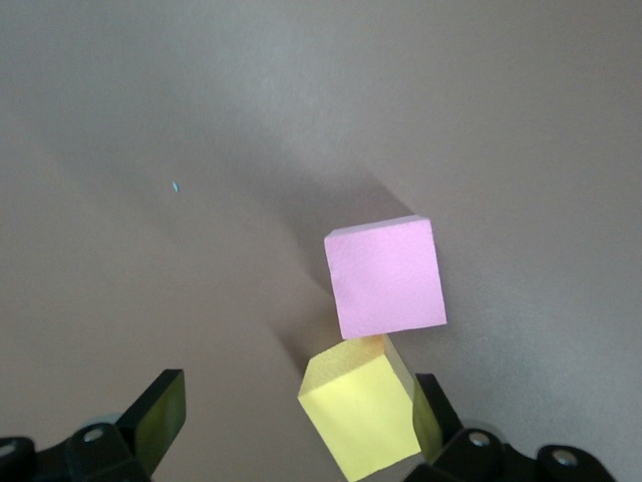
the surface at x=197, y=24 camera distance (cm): 27.4
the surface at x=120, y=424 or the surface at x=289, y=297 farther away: surface at x=289, y=297
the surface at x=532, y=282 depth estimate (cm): 26.9
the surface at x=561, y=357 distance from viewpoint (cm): 27.2
